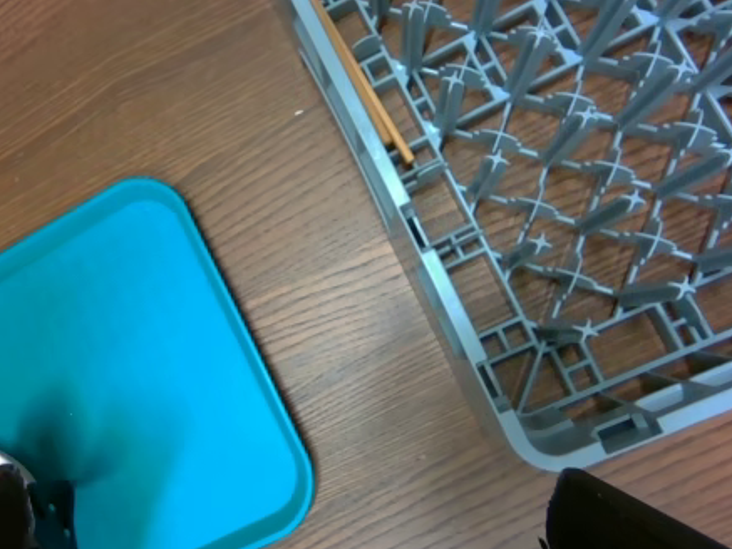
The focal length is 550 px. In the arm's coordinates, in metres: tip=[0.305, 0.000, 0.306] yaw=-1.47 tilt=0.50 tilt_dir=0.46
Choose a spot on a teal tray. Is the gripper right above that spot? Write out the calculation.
Teal tray: at (91, 367)
Where the gripper would land: (368, 361)
Error right in the picture ≈ -0.228 m
Error up in the picture ≈ -0.010 m
Picture right, in the arm's axes = (cos(yaw), sin(yaw)) = (cos(-1.47), sin(-1.47)) = (0.101, -0.995)
Picture up, in the arm's axes = (-sin(yaw), cos(yaw)) = (0.995, 0.101)
Move = error right × picture right + error up × picture up = -0.228 × (0.101, -0.995) + (-0.010) × (0.995, 0.101) = (-0.033, 0.226) m
Goal = tip + move = (0.305, 0.000) + (-0.033, 0.226) = (0.272, 0.226) m
Distance to move = √((-0.033)² + 0.226²) = 0.228 m
Lined up (within 0.02 m)? 0.228 ≥ 0.02, so no
